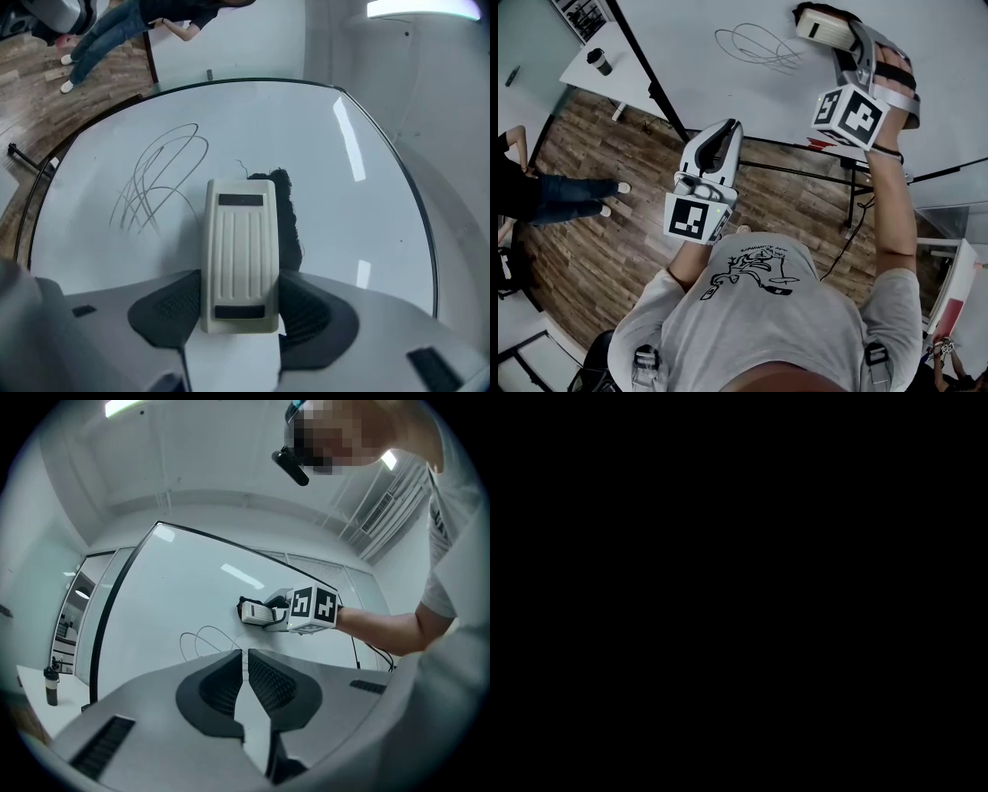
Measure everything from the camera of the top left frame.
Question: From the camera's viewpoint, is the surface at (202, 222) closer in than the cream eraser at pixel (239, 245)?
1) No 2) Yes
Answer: 1)

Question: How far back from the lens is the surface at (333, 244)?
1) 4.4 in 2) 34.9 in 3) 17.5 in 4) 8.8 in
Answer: 1)

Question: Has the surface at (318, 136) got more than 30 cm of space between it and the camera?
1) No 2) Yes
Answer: 1)

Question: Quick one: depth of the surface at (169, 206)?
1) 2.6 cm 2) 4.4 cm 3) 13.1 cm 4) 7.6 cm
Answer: 3)

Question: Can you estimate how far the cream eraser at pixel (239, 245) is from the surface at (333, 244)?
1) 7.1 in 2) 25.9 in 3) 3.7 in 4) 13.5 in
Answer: 3)

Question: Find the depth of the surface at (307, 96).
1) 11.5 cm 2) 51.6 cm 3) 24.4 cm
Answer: 3)

